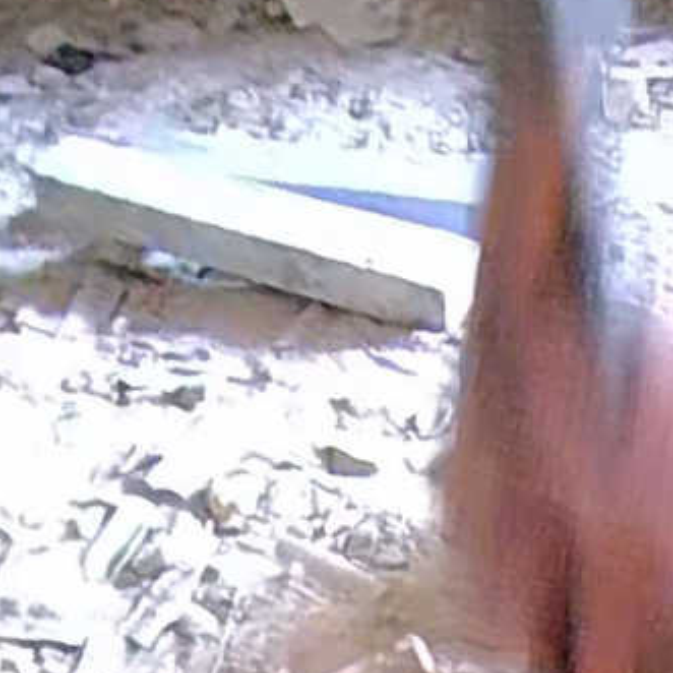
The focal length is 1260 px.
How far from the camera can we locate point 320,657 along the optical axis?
977mm

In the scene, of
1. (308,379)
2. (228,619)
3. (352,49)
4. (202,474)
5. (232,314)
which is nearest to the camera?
(228,619)

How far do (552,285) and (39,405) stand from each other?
123.0 centimetres

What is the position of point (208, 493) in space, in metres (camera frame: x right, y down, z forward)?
(-0.124, 0.152, 1.223)

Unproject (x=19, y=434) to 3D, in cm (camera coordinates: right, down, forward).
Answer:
(-34.1, 10.5, 137.2)

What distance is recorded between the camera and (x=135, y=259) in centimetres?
160.7

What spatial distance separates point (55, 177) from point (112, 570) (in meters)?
0.66

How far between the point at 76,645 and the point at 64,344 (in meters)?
0.52

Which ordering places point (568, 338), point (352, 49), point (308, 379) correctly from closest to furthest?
point (568, 338)
point (308, 379)
point (352, 49)

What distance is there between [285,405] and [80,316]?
0.34 metres

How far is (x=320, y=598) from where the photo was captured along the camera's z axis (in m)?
1.05

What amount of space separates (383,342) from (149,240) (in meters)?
0.36

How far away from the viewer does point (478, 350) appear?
24.7cm

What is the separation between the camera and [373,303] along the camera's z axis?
4.757 feet

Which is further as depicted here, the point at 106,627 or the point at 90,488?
the point at 90,488

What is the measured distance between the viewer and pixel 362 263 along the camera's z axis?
144.4cm

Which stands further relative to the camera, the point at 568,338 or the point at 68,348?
the point at 68,348

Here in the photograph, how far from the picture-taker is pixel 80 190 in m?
1.61

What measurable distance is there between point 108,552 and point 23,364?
393 millimetres

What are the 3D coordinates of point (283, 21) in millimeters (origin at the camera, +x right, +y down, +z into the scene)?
(-98, -592, 2381)

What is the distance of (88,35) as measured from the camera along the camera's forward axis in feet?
8.19

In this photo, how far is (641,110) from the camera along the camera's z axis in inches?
77.59

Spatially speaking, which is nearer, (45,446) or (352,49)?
(45,446)
